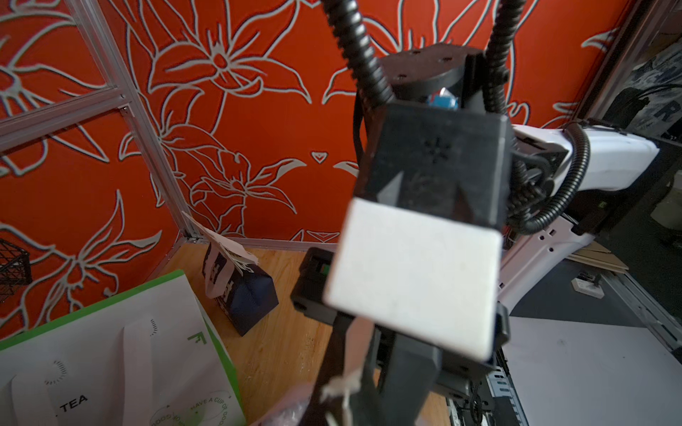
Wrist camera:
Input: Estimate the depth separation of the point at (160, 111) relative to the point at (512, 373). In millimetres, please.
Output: ~106 millimetres.
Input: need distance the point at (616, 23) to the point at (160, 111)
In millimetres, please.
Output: ~959 millimetres.
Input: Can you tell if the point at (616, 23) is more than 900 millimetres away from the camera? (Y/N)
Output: N.
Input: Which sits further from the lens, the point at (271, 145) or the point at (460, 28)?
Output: The point at (271, 145).
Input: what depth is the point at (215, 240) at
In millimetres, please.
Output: ~406 millimetres.
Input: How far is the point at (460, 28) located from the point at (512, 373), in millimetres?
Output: ~634 millimetres.
